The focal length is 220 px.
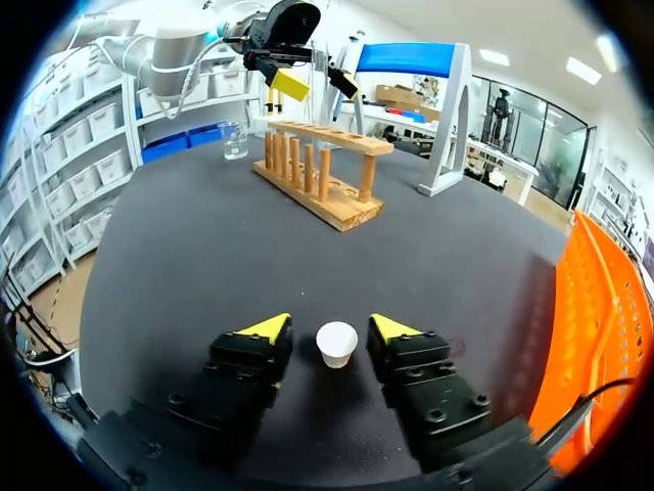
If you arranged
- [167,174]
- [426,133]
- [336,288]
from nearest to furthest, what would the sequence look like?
[336,288] → [167,174] → [426,133]

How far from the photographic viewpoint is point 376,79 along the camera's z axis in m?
2.747

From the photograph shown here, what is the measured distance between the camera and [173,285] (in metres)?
0.148

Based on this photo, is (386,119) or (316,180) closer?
(316,180)

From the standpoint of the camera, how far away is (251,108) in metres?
1.877

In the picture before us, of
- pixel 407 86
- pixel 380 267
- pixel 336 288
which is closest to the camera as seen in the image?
pixel 336 288

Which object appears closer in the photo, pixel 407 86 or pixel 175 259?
pixel 175 259

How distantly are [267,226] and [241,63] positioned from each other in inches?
67.64

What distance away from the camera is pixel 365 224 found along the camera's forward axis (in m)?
0.235

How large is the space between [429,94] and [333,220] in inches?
204.25

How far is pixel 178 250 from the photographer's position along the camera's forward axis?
0.605ft

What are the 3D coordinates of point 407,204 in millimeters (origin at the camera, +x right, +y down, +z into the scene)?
(103, -48, 280)

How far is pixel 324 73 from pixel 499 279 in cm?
30.9

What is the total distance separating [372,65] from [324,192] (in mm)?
323

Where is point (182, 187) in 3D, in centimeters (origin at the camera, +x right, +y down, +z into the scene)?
(-26.7, -9.2, 31.1)

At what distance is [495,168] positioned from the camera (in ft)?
7.653

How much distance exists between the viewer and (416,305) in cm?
15.0

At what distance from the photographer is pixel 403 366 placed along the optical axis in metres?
0.069

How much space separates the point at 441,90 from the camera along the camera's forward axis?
12.651 ft

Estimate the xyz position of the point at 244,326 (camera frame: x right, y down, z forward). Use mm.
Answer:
(-59, 60, 130)

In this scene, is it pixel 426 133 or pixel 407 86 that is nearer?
pixel 426 133

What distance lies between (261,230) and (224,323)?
11.1 cm

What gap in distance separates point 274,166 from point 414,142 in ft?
10.772
